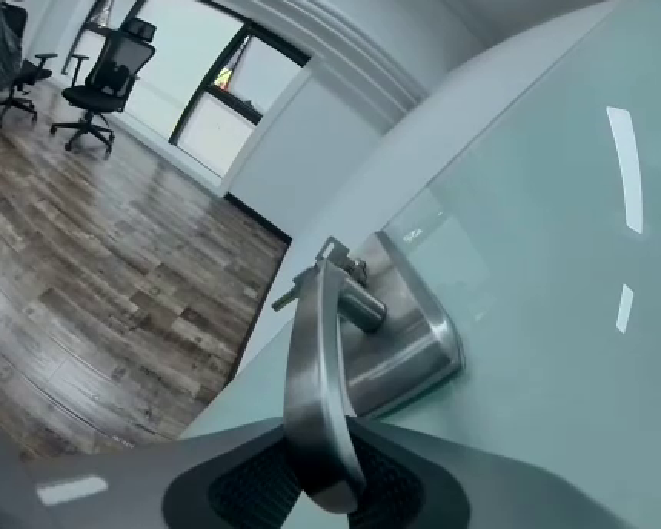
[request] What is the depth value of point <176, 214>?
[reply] 164.8 cm
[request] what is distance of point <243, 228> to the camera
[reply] 222.5 cm
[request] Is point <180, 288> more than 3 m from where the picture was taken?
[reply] nope
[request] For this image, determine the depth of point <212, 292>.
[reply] 136.3 cm
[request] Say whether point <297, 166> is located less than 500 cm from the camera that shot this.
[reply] yep
